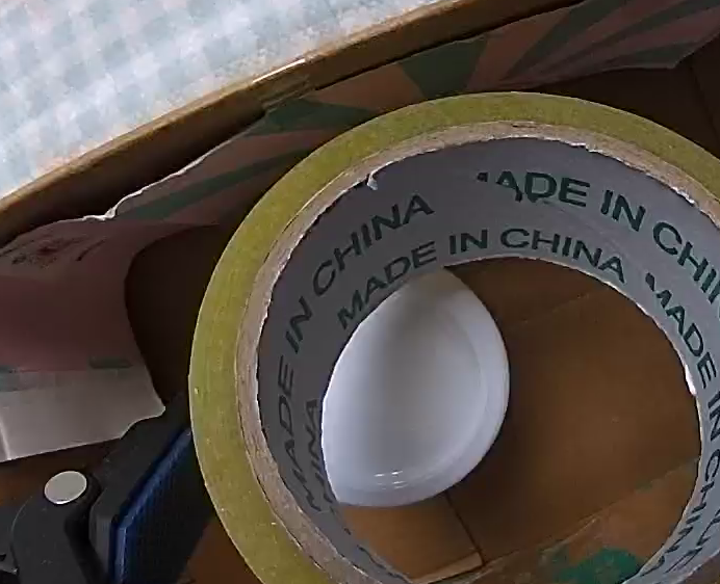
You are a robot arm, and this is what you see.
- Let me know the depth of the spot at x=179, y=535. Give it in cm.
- 9.1 cm
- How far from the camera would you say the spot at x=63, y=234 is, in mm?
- 141 mm
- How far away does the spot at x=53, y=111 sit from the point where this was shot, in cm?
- 20.9 cm
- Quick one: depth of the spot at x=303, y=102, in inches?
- 4.5 in
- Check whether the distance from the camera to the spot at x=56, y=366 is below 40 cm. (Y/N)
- Y
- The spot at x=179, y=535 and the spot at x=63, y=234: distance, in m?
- 0.081 m
